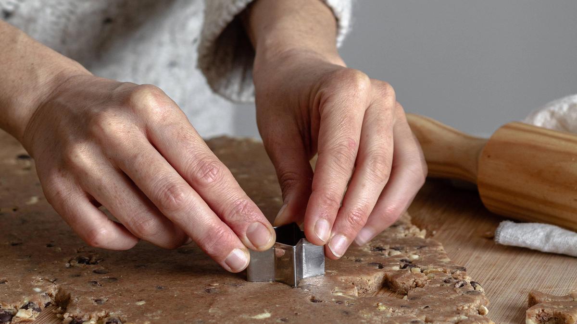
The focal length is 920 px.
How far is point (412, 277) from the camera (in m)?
0.490
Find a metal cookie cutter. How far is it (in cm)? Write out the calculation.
Pixel: (286, 258)
Opposite edges: (246, 270), (323, 248)
Span in the image = sqrt((323 - 246)^2 + (270 - 248)^2) = 80 px
Physical span: about 4.2 cm
Depth = focal length * physical span / span in the image = 920 * 4.2 / 80 = 48.3 cm
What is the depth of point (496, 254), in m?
0.542
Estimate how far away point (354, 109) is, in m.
0.507
